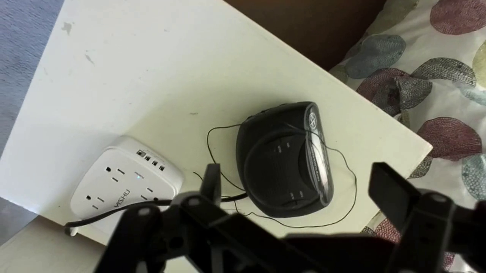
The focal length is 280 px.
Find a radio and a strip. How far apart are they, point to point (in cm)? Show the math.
Radio: at (281, 166), depth ≈ 30.3 cm
Strip: at (127, 178), depth ≈ 31.5 cm
Difference in the image plane ≈ 17.3 cm
Depth difference = 31.5 − 30.3 = 1.2 cm
Straight-line distance = √(difference in the image plane² + depth difference²) = √(17.3² + 1.2²) = 17.3 cm
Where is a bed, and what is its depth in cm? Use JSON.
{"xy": [452, 129], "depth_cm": 54.6}
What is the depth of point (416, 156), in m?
0.360
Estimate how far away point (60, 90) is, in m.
0.325
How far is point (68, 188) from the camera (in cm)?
36.4
